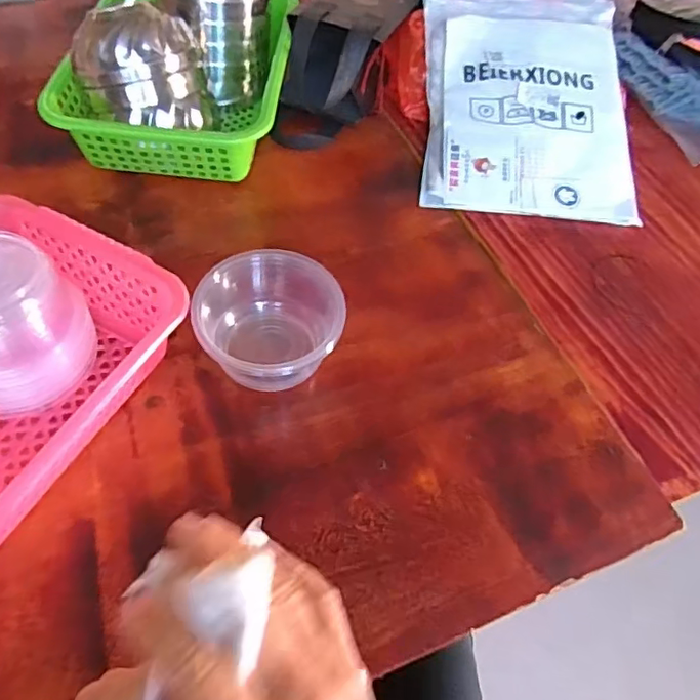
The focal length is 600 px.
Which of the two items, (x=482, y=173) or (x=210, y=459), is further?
(x=482, y=173)

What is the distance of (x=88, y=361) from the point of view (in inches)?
18.86

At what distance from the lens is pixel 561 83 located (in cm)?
67.0

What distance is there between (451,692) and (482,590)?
0.12m

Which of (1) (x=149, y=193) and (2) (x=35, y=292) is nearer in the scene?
(2) (x=35, y=292)

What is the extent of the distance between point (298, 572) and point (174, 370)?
262 millimetres

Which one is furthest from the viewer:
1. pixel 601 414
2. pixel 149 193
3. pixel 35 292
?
pixel 149 193

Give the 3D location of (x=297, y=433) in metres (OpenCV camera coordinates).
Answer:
(-0.042, 0.066, 0.473)

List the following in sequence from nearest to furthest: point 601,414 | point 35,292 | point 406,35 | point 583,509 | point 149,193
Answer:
point 35,292 < point 583,509 < point 601,414 < point 149,193 < point 406,35

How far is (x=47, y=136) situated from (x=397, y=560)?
0.56 metres

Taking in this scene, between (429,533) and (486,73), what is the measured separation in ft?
1.68

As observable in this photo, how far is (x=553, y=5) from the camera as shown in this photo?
72.0cm

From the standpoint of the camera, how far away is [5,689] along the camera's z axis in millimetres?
356

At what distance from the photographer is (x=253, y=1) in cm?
63.1

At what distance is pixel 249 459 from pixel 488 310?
0.831 ft

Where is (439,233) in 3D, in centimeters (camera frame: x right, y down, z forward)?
(8.8, -11.6, 59.5)

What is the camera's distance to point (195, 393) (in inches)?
18.75

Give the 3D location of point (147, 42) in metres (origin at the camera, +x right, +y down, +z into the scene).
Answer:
(-0.182, -0.276, 0.523)

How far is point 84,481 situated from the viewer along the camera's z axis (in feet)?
1.40

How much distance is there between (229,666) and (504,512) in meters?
0.28

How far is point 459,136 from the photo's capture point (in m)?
0.64

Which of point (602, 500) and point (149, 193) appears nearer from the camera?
point (602, 500)

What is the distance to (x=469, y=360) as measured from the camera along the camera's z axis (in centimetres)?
51.9
